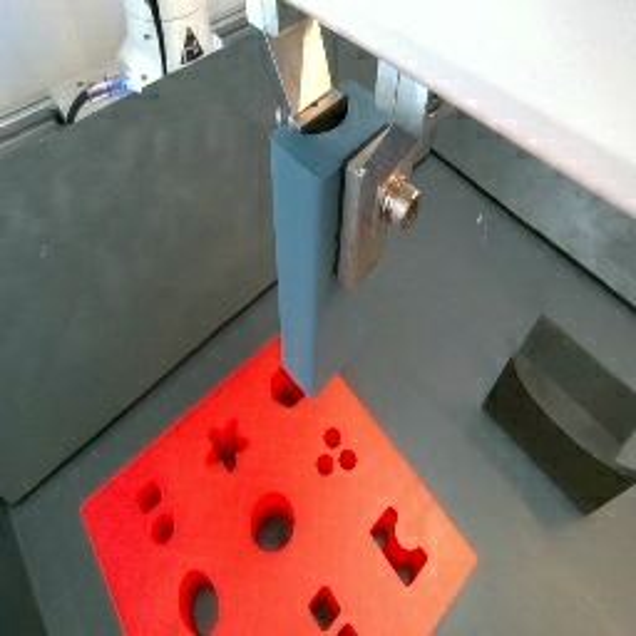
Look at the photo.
depth from camera for the spot at pixel x=423, y=590
Round it.
=> 29cm
Is the spot at pixel x=493, y=532 more in the foreground than the spot at pixel x=530, y=195? Write 1 for yes and 0 for no.
=> 1
From where the camera is, is the spot at pixel x=60, y=339 the more distant one compared to the spot at pixel x=157, y=550? Write 1 for yes and 0 for no.
=> 1
Checking: how far is the red board @ x=249, y=535 from my camera right now? Round it.
=> 31cm
